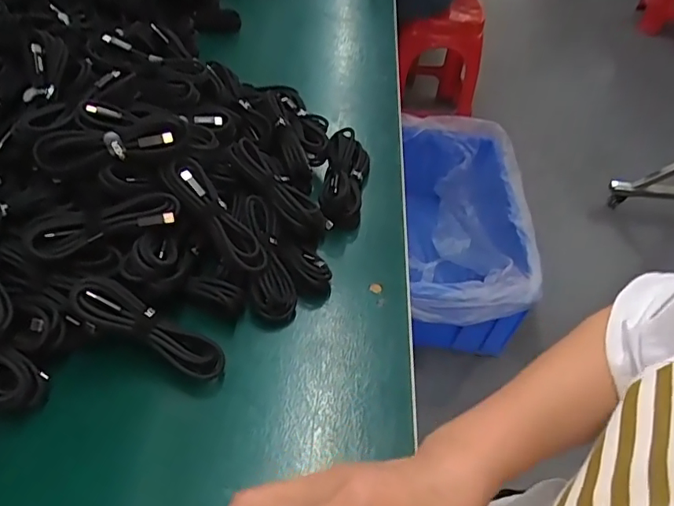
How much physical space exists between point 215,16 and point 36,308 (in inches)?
19.83

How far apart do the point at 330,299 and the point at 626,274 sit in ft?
6.24

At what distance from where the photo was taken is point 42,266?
382mm

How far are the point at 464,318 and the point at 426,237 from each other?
1.321ft

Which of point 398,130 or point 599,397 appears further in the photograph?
point 398,130

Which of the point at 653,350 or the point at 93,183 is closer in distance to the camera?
the point at 653,350

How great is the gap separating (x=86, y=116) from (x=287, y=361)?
0.25 m

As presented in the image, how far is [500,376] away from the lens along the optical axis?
4.247 feet

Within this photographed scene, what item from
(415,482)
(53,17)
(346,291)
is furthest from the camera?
(53,17)

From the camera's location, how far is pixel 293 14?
2.801ft

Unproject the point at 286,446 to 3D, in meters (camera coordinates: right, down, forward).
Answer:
(-0.035, 0.133, 0.353)

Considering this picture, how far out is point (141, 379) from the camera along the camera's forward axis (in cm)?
36.6

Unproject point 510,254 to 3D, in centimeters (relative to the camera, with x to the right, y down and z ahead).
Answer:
(41.0, 0.5, 121.8)

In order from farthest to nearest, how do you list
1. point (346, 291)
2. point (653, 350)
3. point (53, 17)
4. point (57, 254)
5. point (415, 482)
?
point (53, 17), point (346, 291), point (57, 254), point (653, 350), point (415, 482)

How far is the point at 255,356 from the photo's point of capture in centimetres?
39.5

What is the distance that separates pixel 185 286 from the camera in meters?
0.40

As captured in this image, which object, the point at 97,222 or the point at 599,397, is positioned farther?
the point at 97,222

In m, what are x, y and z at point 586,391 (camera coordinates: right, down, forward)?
(0.163, 0.090, 0.336)

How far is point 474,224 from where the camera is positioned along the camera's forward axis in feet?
4.97

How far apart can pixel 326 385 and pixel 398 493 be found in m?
0.14

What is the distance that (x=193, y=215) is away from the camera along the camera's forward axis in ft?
1.36

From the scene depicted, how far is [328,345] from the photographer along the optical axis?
407 millimetres

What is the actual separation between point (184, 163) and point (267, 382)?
7.40 inches
